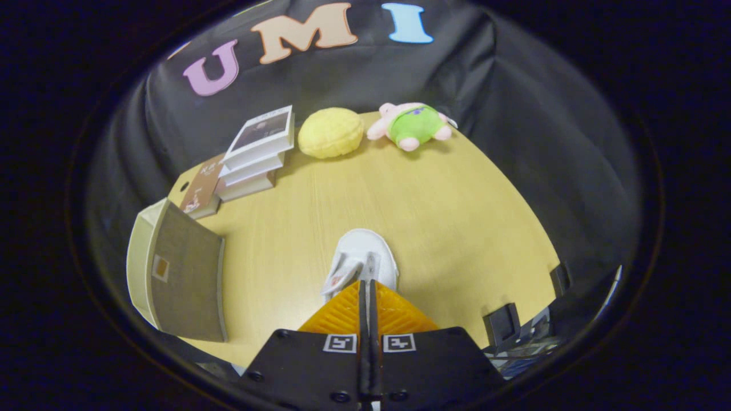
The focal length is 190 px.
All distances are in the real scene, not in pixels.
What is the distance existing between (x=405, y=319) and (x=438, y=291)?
0.188 m

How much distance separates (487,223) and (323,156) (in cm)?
40.1

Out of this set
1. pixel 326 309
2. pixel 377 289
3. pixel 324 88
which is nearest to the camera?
pixel 326 309

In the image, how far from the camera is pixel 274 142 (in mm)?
342

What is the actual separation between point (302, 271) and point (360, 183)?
9.10 inches

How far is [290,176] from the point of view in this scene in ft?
1.375

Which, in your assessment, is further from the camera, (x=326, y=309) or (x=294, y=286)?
(x=294, y=286)

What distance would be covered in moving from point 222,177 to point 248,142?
0.115 metres

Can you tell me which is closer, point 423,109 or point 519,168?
point 423,109

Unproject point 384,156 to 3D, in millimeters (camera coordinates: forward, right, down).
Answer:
(443, 35, -161)

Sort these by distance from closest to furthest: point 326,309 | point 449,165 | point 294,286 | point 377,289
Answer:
point 326,309 → point 377,289 → point 294,286 → point 449,165

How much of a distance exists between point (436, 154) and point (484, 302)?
39.9cm

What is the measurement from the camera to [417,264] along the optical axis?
0.277 metres

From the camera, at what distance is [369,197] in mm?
368

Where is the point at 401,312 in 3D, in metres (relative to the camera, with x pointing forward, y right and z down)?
(0.100, 0.020, 0.071)

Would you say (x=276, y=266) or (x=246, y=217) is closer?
(x=276, y=266)

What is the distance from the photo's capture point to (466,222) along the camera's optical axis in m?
0.315

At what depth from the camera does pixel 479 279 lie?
9.77 inches

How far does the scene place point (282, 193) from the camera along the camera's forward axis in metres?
0.388

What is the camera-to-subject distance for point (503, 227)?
30.0cm

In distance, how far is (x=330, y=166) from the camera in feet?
1.407

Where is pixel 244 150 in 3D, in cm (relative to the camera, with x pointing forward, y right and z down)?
(32.0, -27.2, -15.4)

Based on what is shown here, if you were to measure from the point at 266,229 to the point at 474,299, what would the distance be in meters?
0.402
